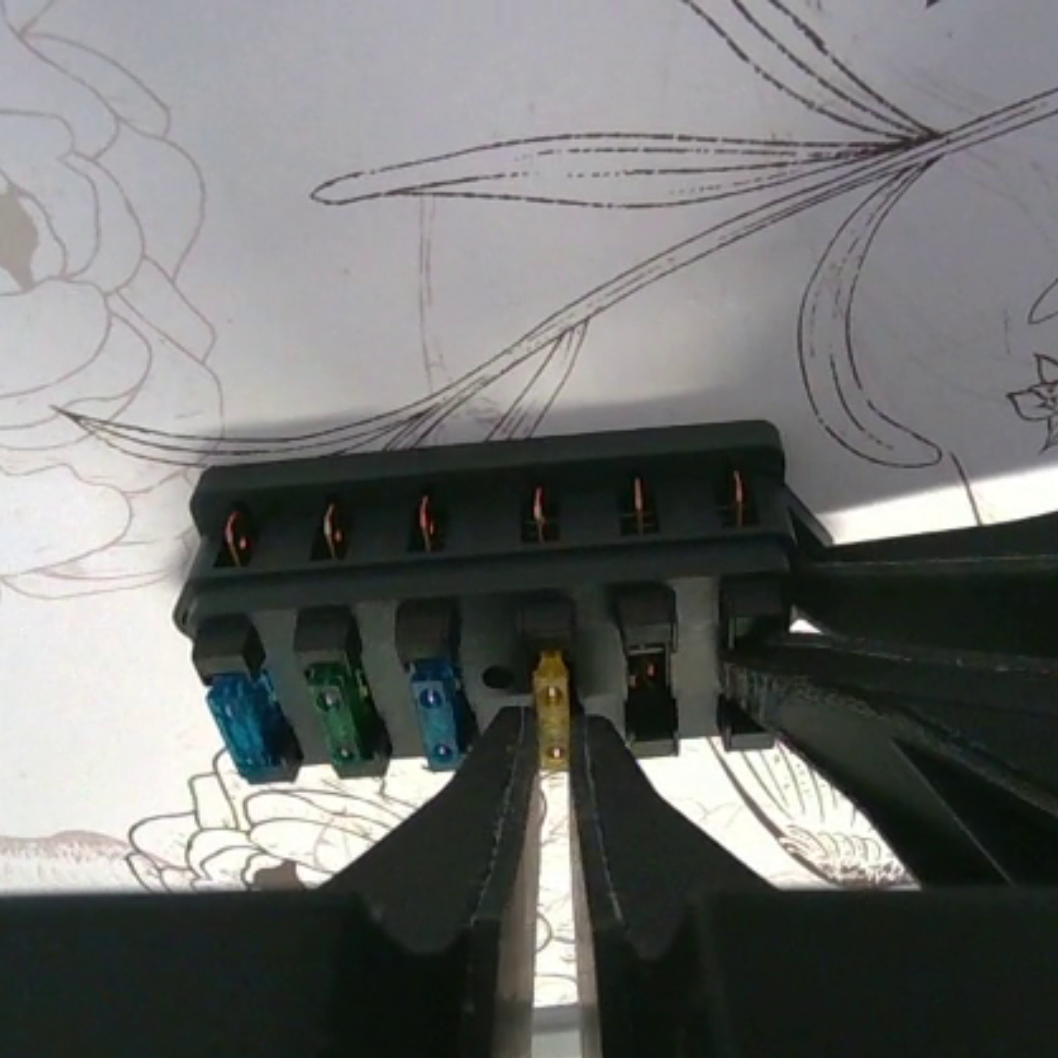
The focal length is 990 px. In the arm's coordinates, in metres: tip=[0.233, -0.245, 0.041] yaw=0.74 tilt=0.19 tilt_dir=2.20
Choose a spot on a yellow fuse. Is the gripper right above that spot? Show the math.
Yellow fuse: at (550, 684)
Going straight down, the gripper lands at: (525, 690)
Gap right in the picture ≈ 0.005 m
Gap up in the picture ≈ 0.009 m
Picture right, in the arm's axes = (cos(yaw), sin(yaw)) = (cos(0.74), sin(0.74)) = (0.738, 0.674)
Picture up, in the arm's axes = (-sin(yaw), cos(yaw)) = (-0.674, 0.738)
Move = gap right · picture right + gap up · picture up = 0.005 · (0.738, 0.674) + 0.009 · (-0.674, 0.738) = (-0.002, 0.010) m
Goal = tip + move = (0.233, -0.245) + (-0.002, 0.010) = (0.231, -0.235) m
Distance to move = √((-0.002)² + 0.010²) = 0.010 m
Lined up (within 0.02 m)? 0.010 < 0.02, so yes
